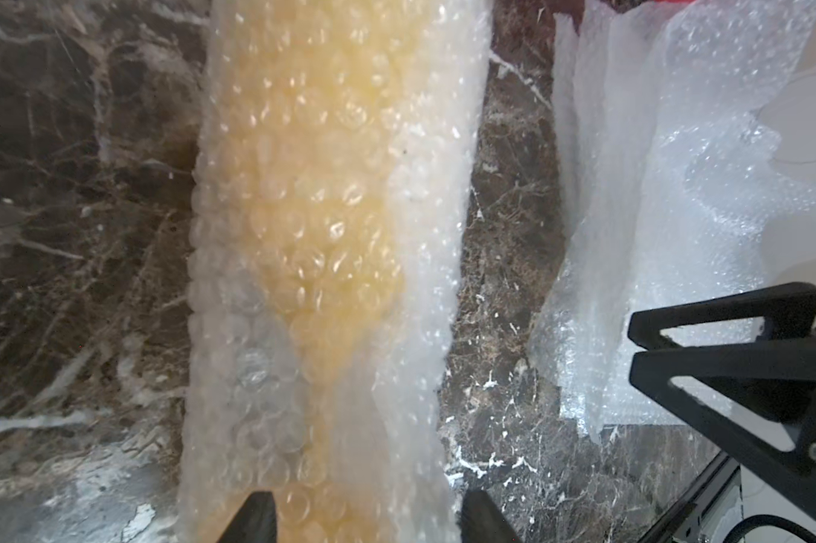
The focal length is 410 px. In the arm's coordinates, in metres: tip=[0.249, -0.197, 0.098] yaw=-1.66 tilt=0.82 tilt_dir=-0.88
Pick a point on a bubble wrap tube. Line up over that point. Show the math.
Bubble wrap tube: pixel (353, 9)
Spot straight below the gripper: (234, 429)
Gap right in the image: about 0.002 m
Gap up in the image: about 0.122 m
Image right, in the arm's axes = (cos(yaw), sin(yaw)) = (cos(-1.66), sin(-1.66)) = (-0.089, -0.996)
Image up, in the arm's axes = (-sin(yaw), cos(yaw)) = (0.996, -0.089)
Move = gap right * image right + gap up * image up = 0.002 * (-0.089, -0.996) + 0.122 * (0.996, -0.089) = (0.121, -0.013) m
New position = tip + move = (0.249, -0.197) + (0.121, -0.013) = (0.370, -0.210) m
Distance to move = sqrt(0.121^2 + (-0.013)^2) = 0.122 m
Lined up to begin with (within 0.02 m)? 0.122 >= 0.02, so no
